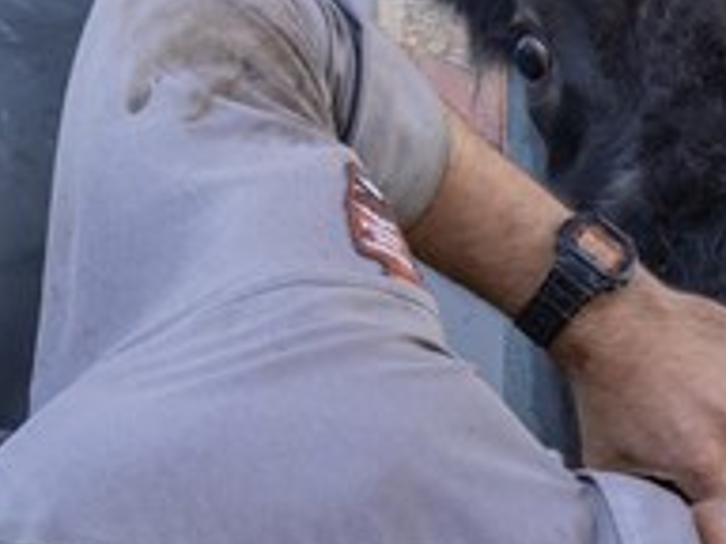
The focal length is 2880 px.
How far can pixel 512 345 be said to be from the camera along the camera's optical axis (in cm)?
416

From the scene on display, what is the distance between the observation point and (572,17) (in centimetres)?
349

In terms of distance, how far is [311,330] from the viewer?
7.17 feet

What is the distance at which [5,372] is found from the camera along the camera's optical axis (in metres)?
4.39

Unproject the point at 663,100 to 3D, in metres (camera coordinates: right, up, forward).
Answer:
(0.34, 0.19, 3.23)

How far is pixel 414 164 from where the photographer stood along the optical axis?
114 inches

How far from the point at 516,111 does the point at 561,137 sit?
0.72m

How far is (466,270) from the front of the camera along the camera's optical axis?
294 centimetres

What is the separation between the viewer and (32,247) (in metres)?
4.43

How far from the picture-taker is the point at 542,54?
355 cm

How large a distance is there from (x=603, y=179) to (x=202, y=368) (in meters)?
1.27

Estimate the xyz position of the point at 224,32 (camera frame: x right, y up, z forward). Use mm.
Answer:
(-127, 221, 2679)

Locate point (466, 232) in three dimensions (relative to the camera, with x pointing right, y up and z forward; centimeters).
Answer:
(11, 4, 293)

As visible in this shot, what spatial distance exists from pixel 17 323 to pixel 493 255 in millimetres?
1618

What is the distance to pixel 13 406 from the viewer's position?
14.5 ft
